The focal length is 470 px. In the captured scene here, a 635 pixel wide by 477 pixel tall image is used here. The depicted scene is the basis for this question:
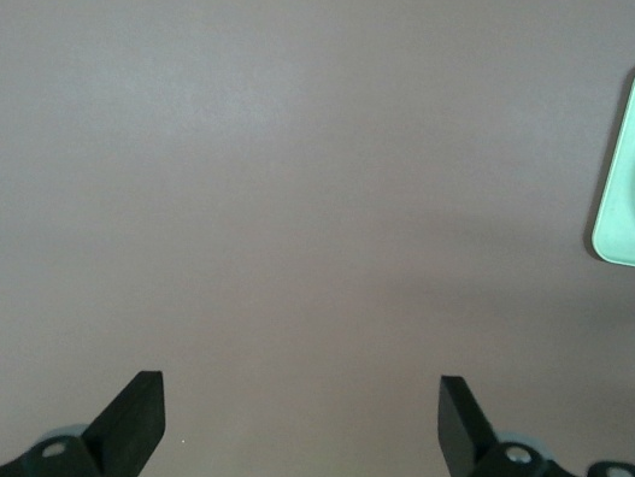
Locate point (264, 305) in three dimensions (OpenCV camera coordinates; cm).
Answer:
(-7.2, 9.0, 63.9)

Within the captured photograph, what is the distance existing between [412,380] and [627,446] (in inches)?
12.51

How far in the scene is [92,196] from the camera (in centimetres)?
62.2

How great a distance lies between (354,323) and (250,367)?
6.28 inches

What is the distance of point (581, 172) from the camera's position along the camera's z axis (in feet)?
1.91

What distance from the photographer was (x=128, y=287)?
0.64 meters

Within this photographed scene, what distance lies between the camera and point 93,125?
605 millimetres

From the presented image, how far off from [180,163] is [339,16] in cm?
27.3

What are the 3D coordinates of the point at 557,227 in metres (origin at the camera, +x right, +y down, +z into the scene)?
(0.312, -0.015, 0.596)

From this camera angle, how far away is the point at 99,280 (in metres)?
0.64

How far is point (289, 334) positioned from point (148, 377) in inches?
19.80

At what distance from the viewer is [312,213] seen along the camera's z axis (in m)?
0.61

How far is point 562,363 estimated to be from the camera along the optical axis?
62.9 centimetres

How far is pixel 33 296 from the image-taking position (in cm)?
65.3

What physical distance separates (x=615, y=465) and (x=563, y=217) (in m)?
0.56

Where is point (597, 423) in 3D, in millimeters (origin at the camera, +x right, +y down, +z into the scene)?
(390, 258, 642)

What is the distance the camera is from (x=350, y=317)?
0.64m

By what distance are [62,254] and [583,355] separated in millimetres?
721
